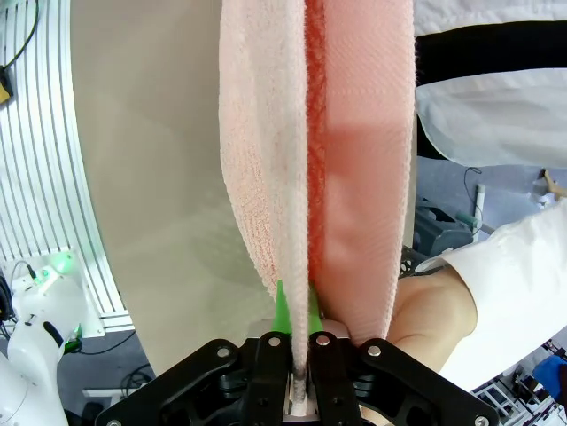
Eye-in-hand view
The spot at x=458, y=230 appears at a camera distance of 133 centimetres.
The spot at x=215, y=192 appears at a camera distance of 52 centimetres.
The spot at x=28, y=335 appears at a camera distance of 43 centimetres.
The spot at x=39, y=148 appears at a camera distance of 53 centimetres.
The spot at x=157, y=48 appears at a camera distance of 42 centimetres.
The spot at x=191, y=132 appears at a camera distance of 48 centimetres.
